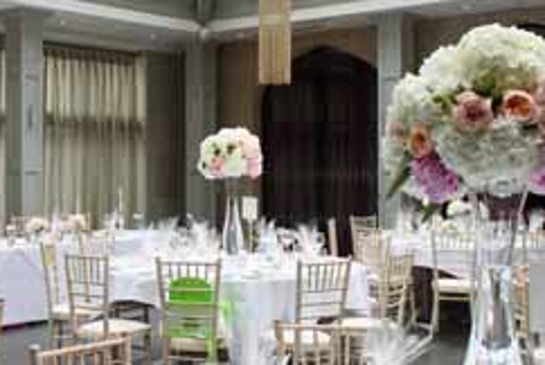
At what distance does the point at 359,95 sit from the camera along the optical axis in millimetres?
15734

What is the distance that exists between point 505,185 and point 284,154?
519 inches

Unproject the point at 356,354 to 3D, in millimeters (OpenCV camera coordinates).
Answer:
(571, 1183, 6190)

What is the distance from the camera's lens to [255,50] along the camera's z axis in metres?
14.3

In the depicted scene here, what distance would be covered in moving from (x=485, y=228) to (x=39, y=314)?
7701mm

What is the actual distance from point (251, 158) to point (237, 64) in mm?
7675

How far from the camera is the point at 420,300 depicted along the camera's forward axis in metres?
10.8

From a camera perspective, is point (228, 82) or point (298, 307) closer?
point (298, 307)

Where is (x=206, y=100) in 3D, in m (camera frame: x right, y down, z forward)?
(-1.08, -1.33, 14.31)

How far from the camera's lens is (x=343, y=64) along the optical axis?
15.7m

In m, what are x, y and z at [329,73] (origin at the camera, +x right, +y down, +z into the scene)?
(0.98, -1.90, 15.58)

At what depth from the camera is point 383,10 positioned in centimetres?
1208

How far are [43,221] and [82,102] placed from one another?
4.60 m

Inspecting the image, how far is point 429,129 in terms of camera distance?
7.32 feet

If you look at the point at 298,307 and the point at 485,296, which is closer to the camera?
the point at 485,296

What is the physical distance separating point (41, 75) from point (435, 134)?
10.2m

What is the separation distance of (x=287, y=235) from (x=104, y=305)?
259 cm

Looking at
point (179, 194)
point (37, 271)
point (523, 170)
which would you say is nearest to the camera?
point (523, 170)

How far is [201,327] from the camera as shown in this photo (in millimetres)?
5644

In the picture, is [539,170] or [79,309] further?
[79,309]

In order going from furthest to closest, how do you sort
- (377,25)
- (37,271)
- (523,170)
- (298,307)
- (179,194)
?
(179,194)
(377,25)
(37,271)
(298,307)
(523,170)

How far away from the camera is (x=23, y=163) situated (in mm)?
11285

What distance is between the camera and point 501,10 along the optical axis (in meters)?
12.3
